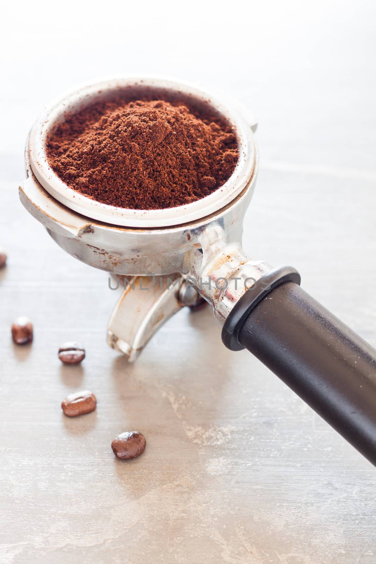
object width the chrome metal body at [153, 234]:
2.9 inches
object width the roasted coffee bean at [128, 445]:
0.3 inches
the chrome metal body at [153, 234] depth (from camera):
9.9 inches
